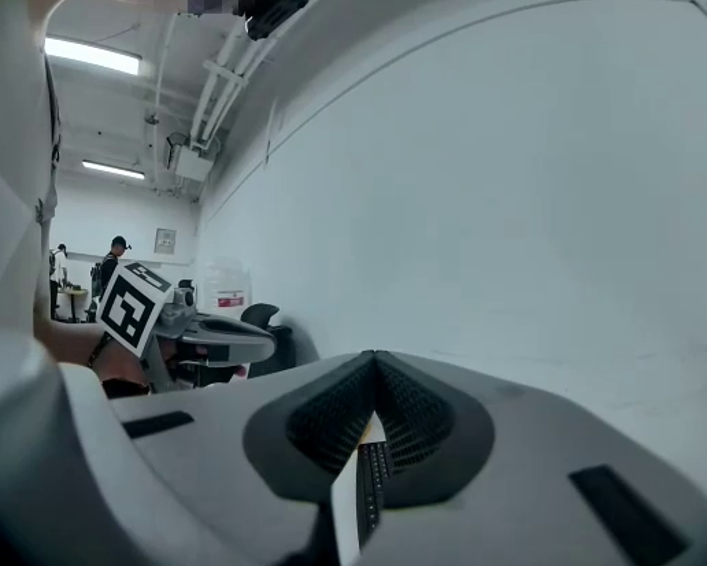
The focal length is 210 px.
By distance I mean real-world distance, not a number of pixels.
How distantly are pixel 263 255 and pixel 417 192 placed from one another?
0.990 meters

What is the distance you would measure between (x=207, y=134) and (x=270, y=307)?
2.172m

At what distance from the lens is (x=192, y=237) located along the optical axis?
13.478ft

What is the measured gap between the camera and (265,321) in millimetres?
818

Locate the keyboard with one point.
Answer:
[373,483]

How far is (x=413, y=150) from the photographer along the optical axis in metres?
0.526

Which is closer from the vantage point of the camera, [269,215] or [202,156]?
[269,215]

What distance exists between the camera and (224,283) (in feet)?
4.018

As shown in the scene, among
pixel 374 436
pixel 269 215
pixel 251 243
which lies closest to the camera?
pixel 374 436

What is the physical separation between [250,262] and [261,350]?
4.304ft

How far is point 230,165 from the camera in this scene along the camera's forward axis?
2112mm

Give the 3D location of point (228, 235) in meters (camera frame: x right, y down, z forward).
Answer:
(-1.234, -0.438, 1.845)

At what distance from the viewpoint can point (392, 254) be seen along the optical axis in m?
0.588

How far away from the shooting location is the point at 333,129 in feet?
2.559

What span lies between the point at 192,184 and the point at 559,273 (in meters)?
5.409

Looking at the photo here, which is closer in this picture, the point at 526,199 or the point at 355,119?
the point at 526,199

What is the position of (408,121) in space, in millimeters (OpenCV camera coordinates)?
(172, -520, 529)

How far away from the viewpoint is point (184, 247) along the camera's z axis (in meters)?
4.031
